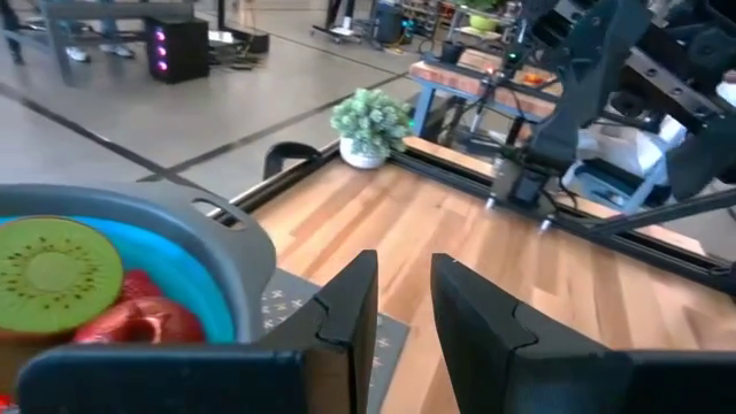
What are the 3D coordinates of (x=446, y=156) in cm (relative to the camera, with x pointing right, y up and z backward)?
(17.8, 12.5, -86.9)

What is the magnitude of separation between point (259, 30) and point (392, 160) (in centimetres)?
487.1

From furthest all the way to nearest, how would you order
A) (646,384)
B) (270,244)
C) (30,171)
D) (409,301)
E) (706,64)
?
(30,171)
(409,301)
(706,64)
(270,244)
(646,384)

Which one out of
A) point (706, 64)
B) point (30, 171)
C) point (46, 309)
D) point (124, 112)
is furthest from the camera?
point (124, 112)

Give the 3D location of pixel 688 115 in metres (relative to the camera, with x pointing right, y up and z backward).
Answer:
(0.212, 0.063, -0.246)

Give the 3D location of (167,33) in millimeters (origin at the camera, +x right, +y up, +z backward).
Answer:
(-1765, 1535, -3206)

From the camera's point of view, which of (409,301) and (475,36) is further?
(475,36)

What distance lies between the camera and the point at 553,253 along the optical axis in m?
0.629

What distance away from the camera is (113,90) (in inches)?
118.92

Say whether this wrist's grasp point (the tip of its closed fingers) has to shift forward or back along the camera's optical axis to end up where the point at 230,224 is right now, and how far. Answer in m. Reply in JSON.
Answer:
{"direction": "forward", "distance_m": 0.096}

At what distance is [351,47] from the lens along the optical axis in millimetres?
5581

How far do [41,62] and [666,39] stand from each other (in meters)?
4.435

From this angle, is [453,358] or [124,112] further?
[124,112]

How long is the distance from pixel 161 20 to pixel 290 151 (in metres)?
3.390

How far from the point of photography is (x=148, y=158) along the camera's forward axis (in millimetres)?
2291

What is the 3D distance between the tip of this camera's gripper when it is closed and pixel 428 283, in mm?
412

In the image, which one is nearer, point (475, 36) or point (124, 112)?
point (475, 36)

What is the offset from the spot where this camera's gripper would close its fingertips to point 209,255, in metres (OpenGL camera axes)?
(-0.085, -0.002, -0.065)

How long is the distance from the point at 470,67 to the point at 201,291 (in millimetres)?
1942

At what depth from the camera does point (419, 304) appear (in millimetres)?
471

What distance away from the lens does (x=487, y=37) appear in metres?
2.105

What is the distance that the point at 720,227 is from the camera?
3.049 metres

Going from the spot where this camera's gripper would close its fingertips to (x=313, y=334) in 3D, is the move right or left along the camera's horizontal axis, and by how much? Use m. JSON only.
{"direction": "left", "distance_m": 0.020}

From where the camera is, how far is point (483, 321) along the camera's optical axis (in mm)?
68

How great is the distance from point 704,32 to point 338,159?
0.606 metres

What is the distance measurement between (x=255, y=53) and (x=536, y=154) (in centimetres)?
474.5

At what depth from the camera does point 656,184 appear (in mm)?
1756
